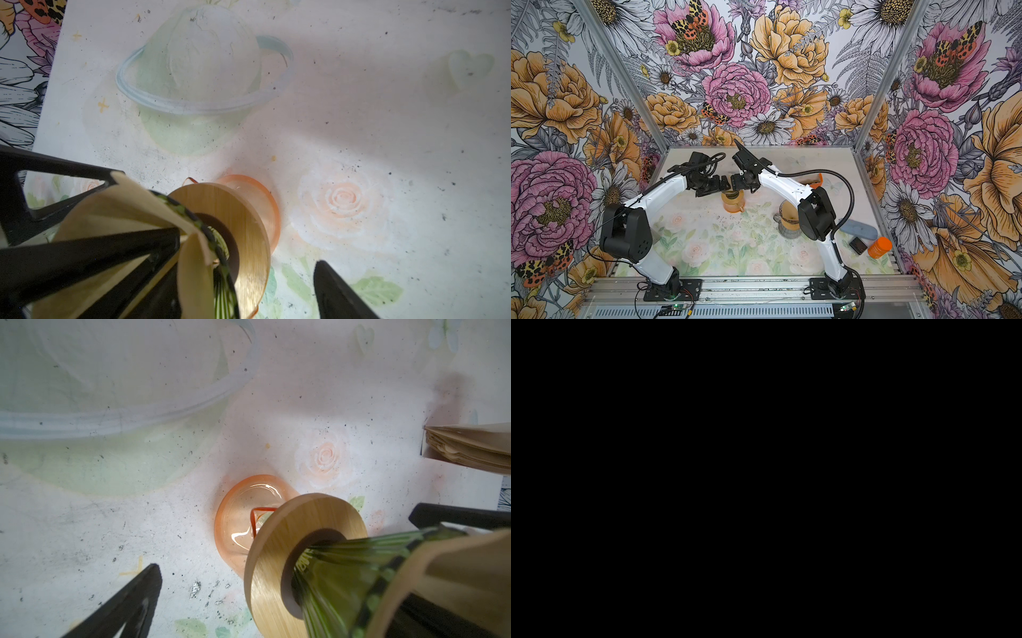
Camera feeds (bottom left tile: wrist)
Q1. how about pixel (385, 540), is it farther than 20 cm from the camera
Reply YES or NO.
A1. NO

Q2. Please determine how far apart pixel (54, 577) and pixel (270, 501) are. Tell me briefly.
A2. The distance of pixel (54, 577) from pixel (270, 501) is about 21 cm.

Q3. For this image, is the camera closer to pixel (270, 501) or not, when compared with pixel (376, 389)? Reply YES or NO.
A3. YES

Q4. What distance is pixel (73, 506) from the camera at? Tell me briefly.
A4. The picture puts pixel (73, 506) at a depth of 15 cm.

Q5. Let me know the depth of pixel (170, 360). Tell me briefly.
A5. Along the camera's viewing axis, pixel (170, 360) is 16 cm out.

Q6. Pixel (376, 389) and pixel (215, 422): distance? Use a full sentence.
A6. The vector from pixel (376, 389) to pixel (215, 422) has a length of 24 cm.

Q7. Depth to pixel (54, 577), please. Tell me briefly.
A7. The range from the camera to pixel (54, 577) is 15 cm.

